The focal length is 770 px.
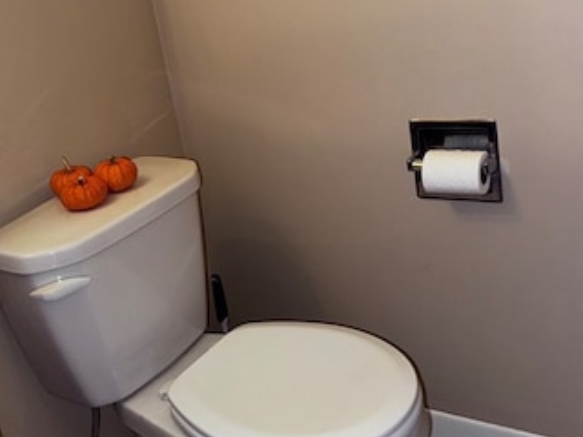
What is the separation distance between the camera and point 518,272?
5.21 feet

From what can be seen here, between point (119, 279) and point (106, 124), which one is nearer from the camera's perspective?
point (119, 279)

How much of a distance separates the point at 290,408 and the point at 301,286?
59cm

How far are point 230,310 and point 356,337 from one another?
63 centimetres

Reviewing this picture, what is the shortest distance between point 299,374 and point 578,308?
57 cm

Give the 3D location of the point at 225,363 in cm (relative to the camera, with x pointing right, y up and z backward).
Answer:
(-13, -27, -144)

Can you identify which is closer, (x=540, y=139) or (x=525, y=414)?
(x=540, y=139)

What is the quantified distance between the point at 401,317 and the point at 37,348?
31.6 inches

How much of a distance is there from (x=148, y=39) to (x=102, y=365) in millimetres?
753

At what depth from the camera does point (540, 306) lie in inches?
63.0

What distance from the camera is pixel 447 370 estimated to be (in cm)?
180

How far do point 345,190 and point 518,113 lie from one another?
41cm

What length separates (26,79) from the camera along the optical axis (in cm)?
144

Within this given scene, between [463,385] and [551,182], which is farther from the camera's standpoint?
[463,385]

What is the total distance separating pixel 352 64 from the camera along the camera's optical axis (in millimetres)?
1554

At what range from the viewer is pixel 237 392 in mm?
1365

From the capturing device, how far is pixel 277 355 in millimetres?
1444

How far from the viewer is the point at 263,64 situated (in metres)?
1.66

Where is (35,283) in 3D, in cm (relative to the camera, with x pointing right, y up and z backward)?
(-44, -11, -131)

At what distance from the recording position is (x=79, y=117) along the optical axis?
1.57 metres

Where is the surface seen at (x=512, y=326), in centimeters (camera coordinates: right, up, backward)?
(44, -22, -165)
